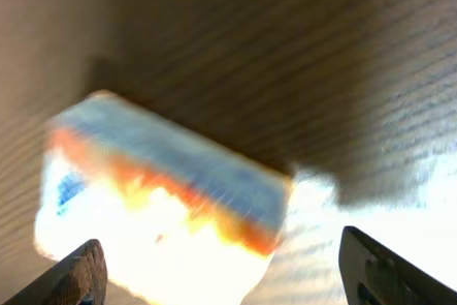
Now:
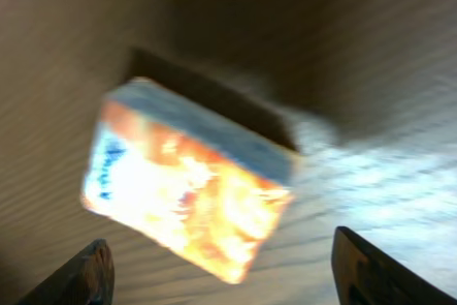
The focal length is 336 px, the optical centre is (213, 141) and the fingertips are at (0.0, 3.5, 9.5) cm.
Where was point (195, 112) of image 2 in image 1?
[166, 133]
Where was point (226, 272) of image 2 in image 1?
out of view
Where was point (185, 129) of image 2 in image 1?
[153, 157]
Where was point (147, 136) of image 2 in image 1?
[107, 167]
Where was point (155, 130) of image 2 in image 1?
[116, 159]
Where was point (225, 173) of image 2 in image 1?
[204, 211]
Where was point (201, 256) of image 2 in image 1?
out of view
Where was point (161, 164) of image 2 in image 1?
[126, 201]
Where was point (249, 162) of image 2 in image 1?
[232, 198]
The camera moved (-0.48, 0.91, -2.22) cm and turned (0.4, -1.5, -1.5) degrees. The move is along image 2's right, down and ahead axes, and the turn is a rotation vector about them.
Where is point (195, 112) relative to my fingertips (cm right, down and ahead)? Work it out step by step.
In image 1: (166, 133)
Lens distortion: small
With the camera's turn undone = (166, 133) rotated by (-0.4, 1.5, 1.5) degrees = (175, 134)
Shift in y = 134 − 112 = 22 px
Pixels from centre = 134 − 141 = -7 px
Depth = (focal length × move down − pixels from centre × move ahead) / shift = (336 × 0.91 − (-7) × (-2.22)) / 22 = (305.76 − 15.54) / 22 = 290.22 / 22 = 13.2 cm
Right of the camera = (x − centre x) × depth / focal length = (195 − 213) × 13.2 / 336 = -0.7 cm
Down from the camera = (y − centre y) × depth / focal length = (112 − 141) × 13.2 / 336 = -1.1 cm
Offset = (right, down, depth) − fingertips = (-0.7, -1.1, 13.2) − (0.0, 3.5, 9.5) = (-0.7, -4.6, 3.7) cm
Would the fingertips close on that exact spot? no
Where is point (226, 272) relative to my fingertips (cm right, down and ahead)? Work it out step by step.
In image 1: out of view, so can't triangulate
Depth by eye ≈ 13.0 cm
Right of the camera = (x − centre x) × depth / focal length = (226 − 213) × 13.0 / 336 = 0.5 cm
Down from the camera = (y − centre y) × depth / focal length = (272 − 141) × 13.0 / 336 = 5.1 cm
Offset = (right, down, depth) − fingertips = (0.5, 5.1, 13.0) − (0.0, 3.5, 9.5) = (0.5, 1.6, 3.5) cm
Would the fingertips close on that exact spot? no
